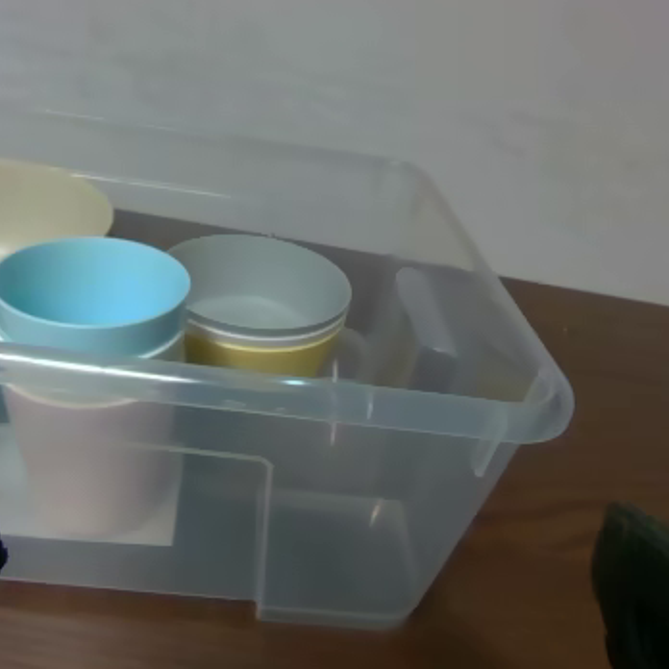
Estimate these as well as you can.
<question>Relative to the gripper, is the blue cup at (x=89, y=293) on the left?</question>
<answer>yes</answer>
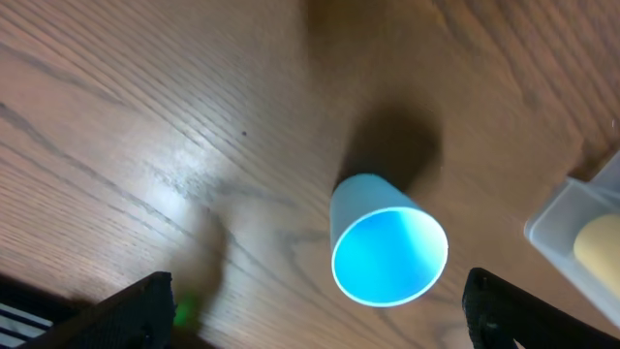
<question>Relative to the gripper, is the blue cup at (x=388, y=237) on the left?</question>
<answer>no</answer>
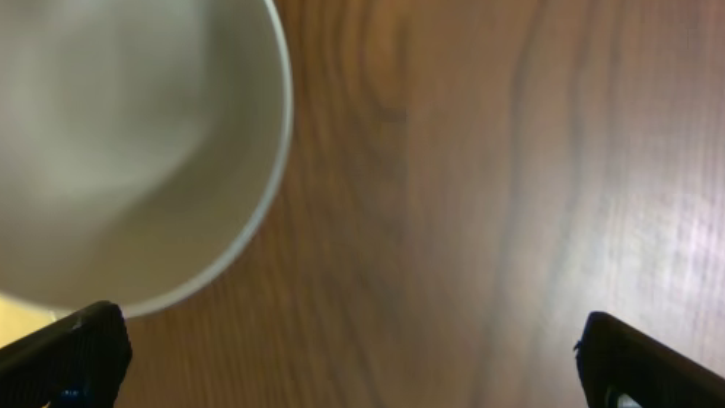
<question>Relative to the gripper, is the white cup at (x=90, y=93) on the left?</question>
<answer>yes</answer>
